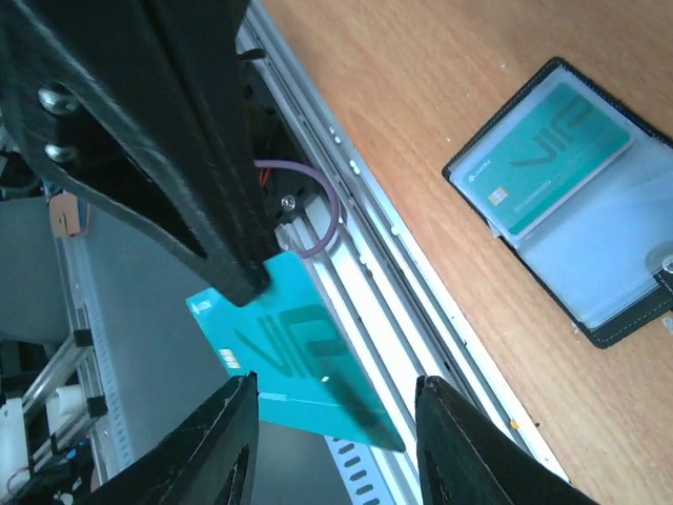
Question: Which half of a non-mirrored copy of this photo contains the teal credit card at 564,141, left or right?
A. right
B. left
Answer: A

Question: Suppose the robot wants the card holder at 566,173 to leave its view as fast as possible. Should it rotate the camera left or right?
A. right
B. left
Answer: B

